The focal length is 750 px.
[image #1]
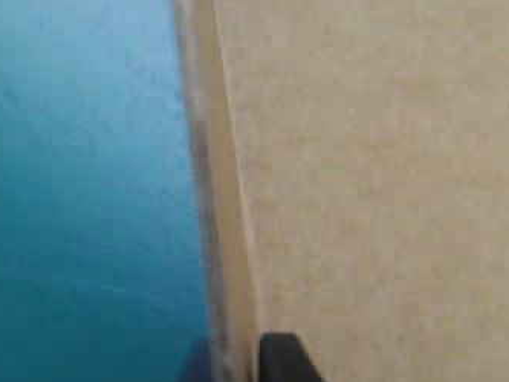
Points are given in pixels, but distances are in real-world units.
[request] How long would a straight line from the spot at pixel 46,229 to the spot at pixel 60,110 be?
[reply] About 5.2 centimetres
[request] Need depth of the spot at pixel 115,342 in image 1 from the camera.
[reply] About 31.6 centimetres
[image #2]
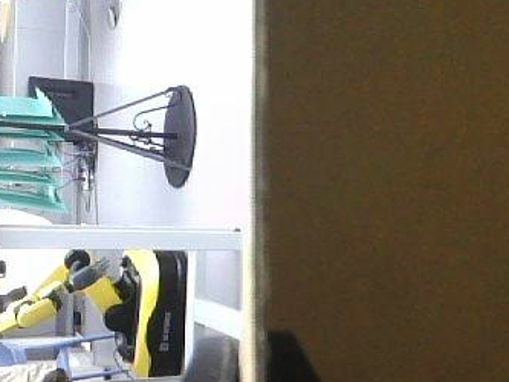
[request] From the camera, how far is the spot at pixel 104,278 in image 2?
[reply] About 349.6 centimetres
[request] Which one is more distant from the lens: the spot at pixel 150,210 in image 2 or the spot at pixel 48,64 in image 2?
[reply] The spot at pixel 48,64 in image 2
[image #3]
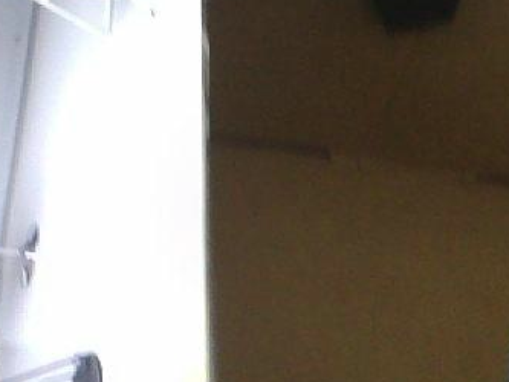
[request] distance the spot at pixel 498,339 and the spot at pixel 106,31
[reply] About 431.4 centimetres
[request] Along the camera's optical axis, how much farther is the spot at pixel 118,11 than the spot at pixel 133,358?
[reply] About 117.9 centimetres
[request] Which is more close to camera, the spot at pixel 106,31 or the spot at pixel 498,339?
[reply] The spot at pixel 498,339
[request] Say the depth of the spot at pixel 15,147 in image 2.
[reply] About 370.4 centimetres
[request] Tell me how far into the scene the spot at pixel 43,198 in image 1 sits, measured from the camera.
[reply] About 32.6 centimetres
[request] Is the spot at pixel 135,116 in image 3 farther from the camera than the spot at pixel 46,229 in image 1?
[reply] Yes
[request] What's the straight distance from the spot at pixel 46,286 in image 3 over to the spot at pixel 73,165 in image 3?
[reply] About 73.3 centimetres
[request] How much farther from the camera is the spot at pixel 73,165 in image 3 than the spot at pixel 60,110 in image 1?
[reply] 410.1 centimetres
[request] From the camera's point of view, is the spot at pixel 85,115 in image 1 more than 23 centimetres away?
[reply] Yes
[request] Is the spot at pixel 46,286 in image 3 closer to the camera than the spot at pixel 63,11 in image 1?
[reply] No
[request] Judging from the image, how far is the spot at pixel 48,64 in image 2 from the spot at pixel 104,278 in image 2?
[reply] About 223.3 centimetres
